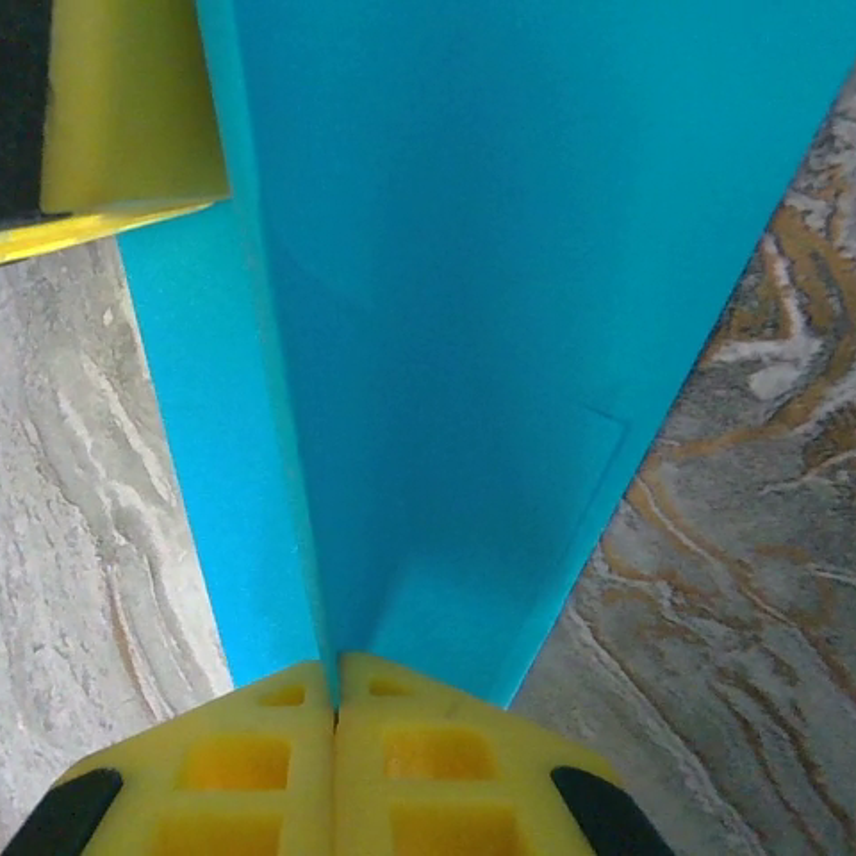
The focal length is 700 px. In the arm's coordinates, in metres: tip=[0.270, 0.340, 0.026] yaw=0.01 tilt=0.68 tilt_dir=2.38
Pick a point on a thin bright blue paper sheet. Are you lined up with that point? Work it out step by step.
Thin bright blue paper sheet: at (423, 348)
Going straight down, the gripper lands at: (367, 672)
Offset right in the picture ≈ 0.012 m
Offset up in the picture ≈ 0.045 m
Picture right, in the arm's axes = (cos(yaw), sin(yaw)) = (cos(0.01), sin(0.01)) = (1.000, 0.010)
Picture up, in the arm's axes = (-sin(yaw), cos(yaw)) = (-0.010, 1.000)
Move = offset right × picture right + offset up × picture up = 0.012 × (1.000, 0.010) + 0.045 × (-0.010, 1.000) = (0.012, 0.045) m
Target = tip + move = (0.270, 0.340) + (0.012, 0.045) = (0.282, 0.385) m
Distance to move = √(0.012² + 0.045²) = 0.047 m
Lined up (within 0.02 m)? 0.047 ≥ 0.02, so no
